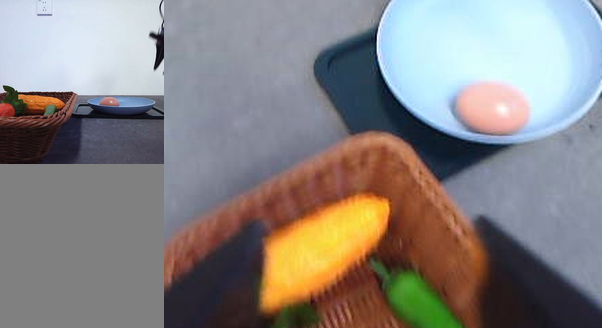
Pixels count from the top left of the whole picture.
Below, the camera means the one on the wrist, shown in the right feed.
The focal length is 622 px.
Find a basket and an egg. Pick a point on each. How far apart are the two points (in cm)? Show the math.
Basket: pixel (421, 210), depth ≈ 45.0 cm
Egg: pixel (492, 107), depth ≈ 50.6 cm
Gap in the image plane ≈ 9.5 cm
Depth gap = 50.6 - 45.0 = 5.6 cm
Total distance = √(gap in the image plane² + depth gap²) = √(9.5² + 5.6²) = 11.0 cm
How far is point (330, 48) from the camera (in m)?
0.596
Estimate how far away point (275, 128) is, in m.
0.551
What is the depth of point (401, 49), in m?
0.581
